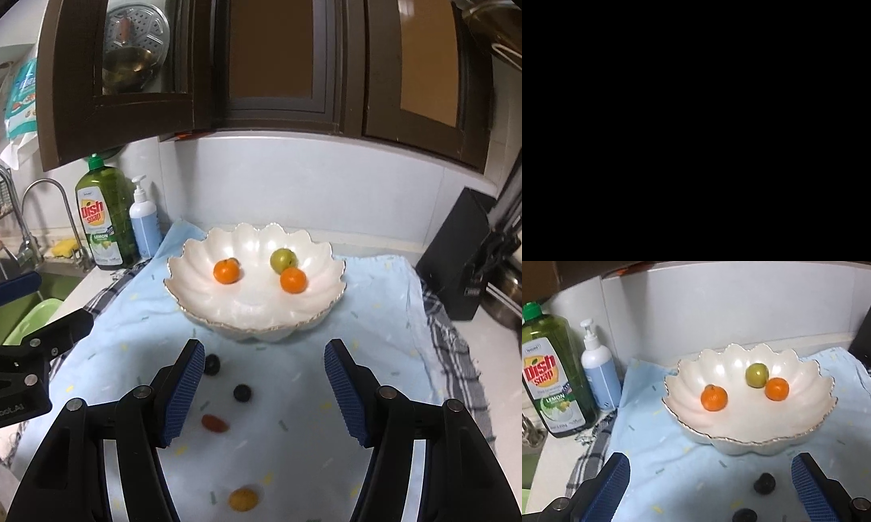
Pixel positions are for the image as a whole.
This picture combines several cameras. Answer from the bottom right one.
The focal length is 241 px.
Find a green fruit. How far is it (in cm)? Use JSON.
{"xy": [756, 375], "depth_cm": 45.6}
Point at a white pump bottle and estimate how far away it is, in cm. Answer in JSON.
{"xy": [599, 367], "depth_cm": 39.5}
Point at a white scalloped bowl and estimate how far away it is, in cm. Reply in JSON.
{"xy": [799, 434], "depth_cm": 29.2}
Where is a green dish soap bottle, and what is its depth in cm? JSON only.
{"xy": [554, 375], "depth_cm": 33.7}
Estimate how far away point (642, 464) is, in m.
0.34
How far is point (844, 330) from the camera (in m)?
0.58
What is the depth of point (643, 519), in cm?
26.4
